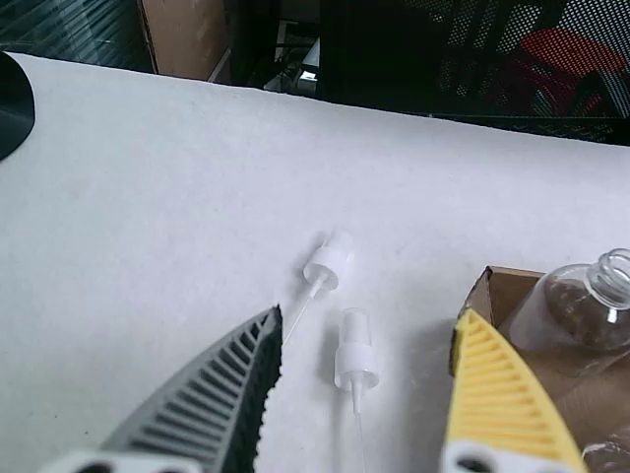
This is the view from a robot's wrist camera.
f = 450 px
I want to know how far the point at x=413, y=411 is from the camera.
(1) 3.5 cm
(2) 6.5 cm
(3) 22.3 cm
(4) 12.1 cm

(3) 22.3 cm

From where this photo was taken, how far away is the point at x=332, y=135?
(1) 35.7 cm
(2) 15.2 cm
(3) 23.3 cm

(1) 35.7 cm

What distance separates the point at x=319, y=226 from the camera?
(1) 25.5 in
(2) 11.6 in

(2) 11.6 in

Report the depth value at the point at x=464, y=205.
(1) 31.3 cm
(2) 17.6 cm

(1) 31.3 cm

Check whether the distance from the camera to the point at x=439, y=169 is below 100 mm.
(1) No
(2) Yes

(1) No

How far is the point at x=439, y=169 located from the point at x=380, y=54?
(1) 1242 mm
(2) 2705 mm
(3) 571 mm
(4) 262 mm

(4) 262 mm

